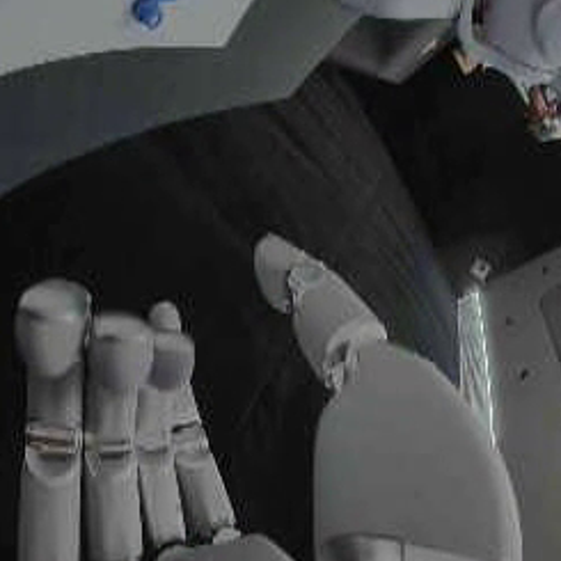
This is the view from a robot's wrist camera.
Operator: Pixel [40, 127]: less than 10 cm from camera?
Robot: No
Operator: How do pixel [310, 220] and pixel [465, 257] compare, which is closer to the camera?
Robot: pixel [310, 220]
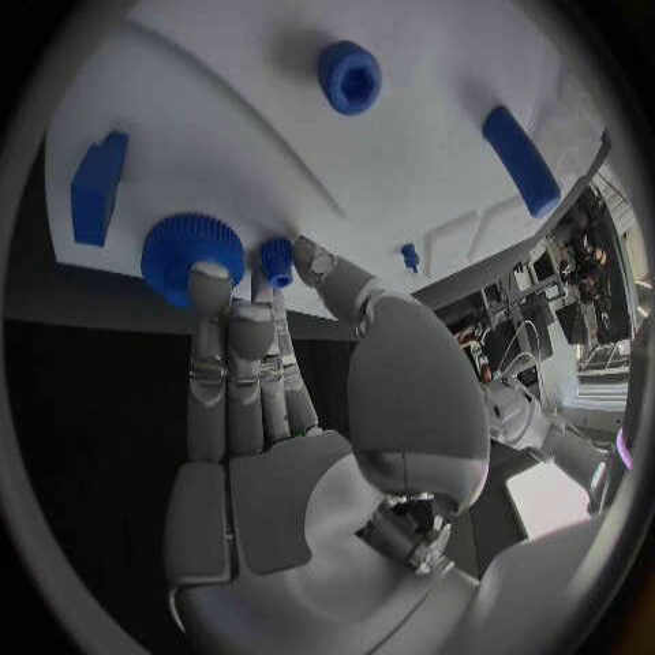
Operator: Pixel [314, 209]: less than 12 cm from camera?
Robot: Yes
Operator: How do pixel [360, 253] and pixel [411, 157] compare, which is closer to the camera?
Robot: pixel [411, 157]
